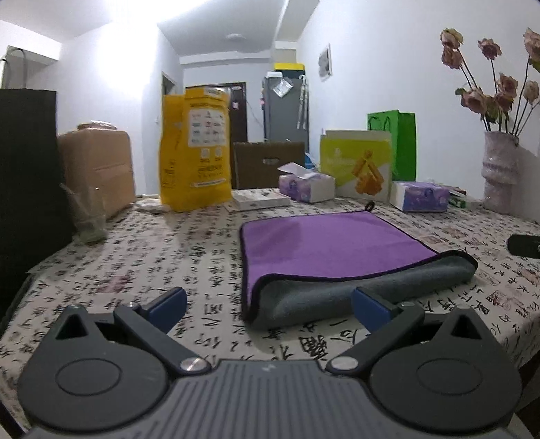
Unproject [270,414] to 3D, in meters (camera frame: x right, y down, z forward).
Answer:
(0.000, 0.039, 0.041)

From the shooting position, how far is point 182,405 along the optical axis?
1.64 inches

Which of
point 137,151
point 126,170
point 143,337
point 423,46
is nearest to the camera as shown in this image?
point 143,337

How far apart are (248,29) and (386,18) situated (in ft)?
9.437

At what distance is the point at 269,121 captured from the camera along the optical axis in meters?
3.191

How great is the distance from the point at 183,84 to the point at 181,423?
17.690ft

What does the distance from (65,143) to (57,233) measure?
201 mm

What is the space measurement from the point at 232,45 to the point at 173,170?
4322 mm

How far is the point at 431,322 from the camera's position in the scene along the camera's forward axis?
7.7cm

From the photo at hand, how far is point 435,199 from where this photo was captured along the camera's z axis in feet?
1.780

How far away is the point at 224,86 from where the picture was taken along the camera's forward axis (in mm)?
4515

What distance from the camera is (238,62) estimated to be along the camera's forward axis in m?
4.342

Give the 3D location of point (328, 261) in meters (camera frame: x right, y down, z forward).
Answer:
(0.078, 0.056, 0.336)

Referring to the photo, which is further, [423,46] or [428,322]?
[423,46]

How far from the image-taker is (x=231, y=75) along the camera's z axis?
4.444 meters

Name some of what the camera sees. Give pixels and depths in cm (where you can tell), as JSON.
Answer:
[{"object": "green bag", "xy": [396, 143], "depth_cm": 68.3}, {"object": "yellow-green bag", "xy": [356, 167], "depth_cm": 69.3}, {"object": "patterned tablecloth", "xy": [167, 257], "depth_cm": 36.5}, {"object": "yellow bag", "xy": [195, 150], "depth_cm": 59.6}, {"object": "grey underside", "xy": [317, 299], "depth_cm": 22.8}, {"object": "glass", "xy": [87, 216]}]

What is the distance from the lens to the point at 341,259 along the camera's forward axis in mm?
337

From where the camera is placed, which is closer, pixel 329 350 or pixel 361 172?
pixel 329 350
